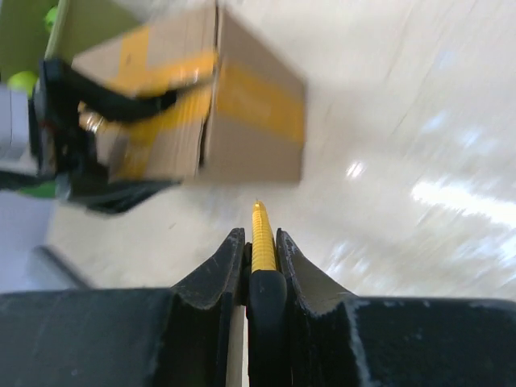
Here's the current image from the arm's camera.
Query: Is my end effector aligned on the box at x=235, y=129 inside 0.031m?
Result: no
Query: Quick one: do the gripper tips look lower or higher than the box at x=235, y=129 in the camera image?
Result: The gripper tips are lower in the camera image.
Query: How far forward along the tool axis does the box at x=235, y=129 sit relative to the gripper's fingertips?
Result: 16.0cm ahead.
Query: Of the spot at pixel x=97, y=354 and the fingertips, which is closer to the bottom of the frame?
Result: The spot at pixel x=97, y=354 is closer to the bottom edge than the fingertips.
